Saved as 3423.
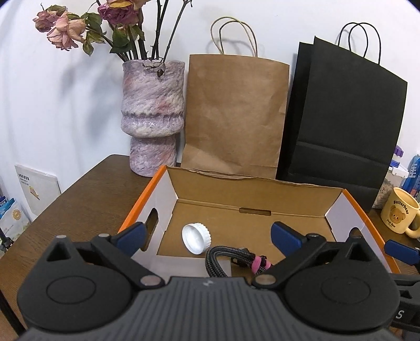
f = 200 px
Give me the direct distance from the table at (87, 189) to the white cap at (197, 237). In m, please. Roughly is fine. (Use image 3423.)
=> 0.26 m
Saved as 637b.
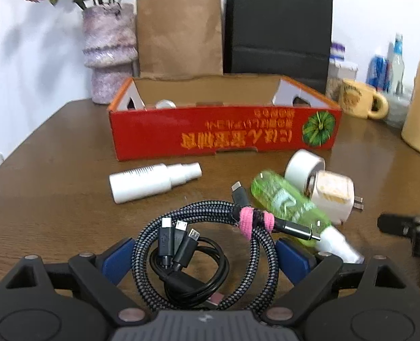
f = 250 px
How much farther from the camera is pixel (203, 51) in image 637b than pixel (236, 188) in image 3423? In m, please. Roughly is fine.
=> 0.24 m
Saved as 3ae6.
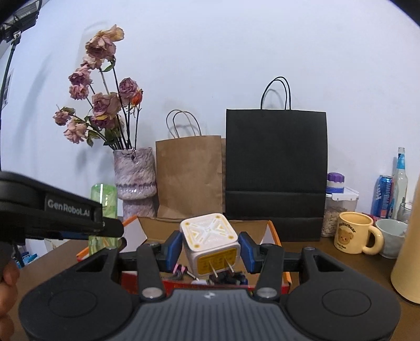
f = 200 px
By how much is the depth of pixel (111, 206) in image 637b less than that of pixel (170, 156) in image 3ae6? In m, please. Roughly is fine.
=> 0.32 m
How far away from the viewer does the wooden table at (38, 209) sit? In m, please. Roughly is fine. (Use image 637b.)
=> 0.23 m
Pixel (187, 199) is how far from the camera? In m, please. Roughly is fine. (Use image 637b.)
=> 0.26 m
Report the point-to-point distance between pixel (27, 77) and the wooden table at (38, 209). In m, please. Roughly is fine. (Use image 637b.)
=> 0.60 m
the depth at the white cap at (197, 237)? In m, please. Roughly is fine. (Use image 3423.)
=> 0.24 m
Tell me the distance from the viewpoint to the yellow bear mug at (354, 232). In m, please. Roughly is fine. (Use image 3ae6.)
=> 0.35 m
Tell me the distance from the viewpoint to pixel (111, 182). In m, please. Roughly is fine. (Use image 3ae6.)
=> 0.69 m
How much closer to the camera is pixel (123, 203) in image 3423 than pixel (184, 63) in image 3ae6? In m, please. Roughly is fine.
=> 0.21 m
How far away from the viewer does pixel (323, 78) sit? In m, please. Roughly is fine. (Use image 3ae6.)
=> 0.46 m
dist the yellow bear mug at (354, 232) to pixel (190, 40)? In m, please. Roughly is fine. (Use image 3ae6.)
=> 0.74 m
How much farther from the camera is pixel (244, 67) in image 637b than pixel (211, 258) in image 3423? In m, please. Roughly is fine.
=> 0.37 m
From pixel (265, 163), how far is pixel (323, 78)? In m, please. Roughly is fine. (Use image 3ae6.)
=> 0.36 m
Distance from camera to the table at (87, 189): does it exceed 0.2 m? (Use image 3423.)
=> Yes
